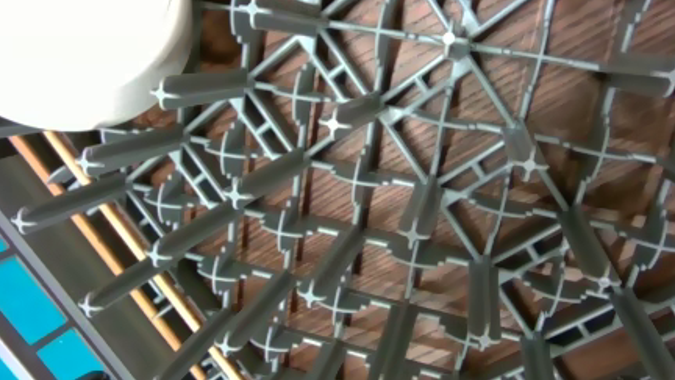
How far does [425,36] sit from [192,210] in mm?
175

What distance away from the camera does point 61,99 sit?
0.21m

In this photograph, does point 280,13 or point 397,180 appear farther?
point 397,180

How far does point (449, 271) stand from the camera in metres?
0.29

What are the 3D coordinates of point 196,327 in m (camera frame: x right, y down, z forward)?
(-0.090, 0.088, 0.324)

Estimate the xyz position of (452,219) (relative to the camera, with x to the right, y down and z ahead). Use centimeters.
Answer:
(6.4, 1.7, 28.1)

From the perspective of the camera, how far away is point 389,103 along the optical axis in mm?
275

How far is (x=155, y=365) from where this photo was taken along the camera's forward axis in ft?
1.08

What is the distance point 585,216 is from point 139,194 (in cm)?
26.0

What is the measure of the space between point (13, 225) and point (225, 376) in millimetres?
156

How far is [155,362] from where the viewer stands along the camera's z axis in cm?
33.1

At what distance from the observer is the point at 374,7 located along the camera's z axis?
0.862 ft

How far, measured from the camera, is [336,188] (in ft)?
0.97

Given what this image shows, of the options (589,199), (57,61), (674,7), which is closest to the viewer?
(57,61)

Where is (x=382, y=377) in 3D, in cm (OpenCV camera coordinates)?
(2.3, 9.4, 25.0)

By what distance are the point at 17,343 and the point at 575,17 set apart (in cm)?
32.8

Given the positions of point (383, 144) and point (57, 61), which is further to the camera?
point (383, 144)

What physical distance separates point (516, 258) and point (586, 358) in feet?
0.25

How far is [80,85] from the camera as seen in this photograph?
208 millimetres

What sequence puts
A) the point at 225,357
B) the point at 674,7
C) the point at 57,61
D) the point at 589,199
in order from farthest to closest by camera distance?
the point at 225,357 > the point at 589,199 > the point at 674,7 > the point at 57,61

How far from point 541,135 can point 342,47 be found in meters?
0.11

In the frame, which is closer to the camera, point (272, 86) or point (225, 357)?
point (272, 86)

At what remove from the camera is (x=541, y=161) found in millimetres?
251
